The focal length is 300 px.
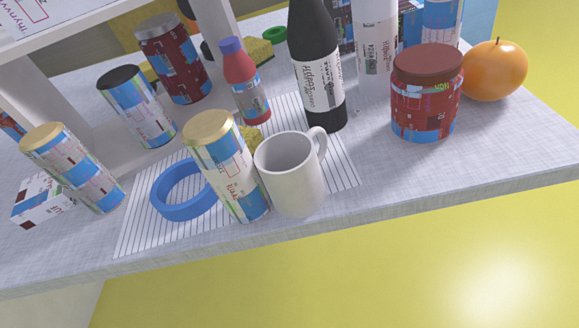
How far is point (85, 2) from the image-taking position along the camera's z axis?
0.362 metres

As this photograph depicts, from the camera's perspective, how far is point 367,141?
408mm

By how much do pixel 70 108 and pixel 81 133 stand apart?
0.217 feet

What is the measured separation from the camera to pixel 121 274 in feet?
1.254

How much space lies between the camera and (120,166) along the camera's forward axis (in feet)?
1.607

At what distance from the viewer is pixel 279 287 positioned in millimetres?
1059

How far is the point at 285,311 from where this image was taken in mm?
996

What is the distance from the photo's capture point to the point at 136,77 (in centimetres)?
43.2

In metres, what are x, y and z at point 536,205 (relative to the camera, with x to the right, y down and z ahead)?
(0.850, 0.142, 1.040)

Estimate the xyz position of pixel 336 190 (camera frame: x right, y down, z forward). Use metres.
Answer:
(0.057, 0.031, 0.361)

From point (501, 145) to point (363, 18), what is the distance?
0.749ft

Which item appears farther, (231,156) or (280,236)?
(280,236)

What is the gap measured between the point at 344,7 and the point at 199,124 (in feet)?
1.269

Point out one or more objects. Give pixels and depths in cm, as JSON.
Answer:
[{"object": "can", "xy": [137, 105], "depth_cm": 44.4}, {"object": "jar", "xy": [425, 91], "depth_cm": 32.3}]

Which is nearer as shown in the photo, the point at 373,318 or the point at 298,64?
the point at 298,64

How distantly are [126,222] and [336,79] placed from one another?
0.339 m

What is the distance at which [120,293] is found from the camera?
120.1cm
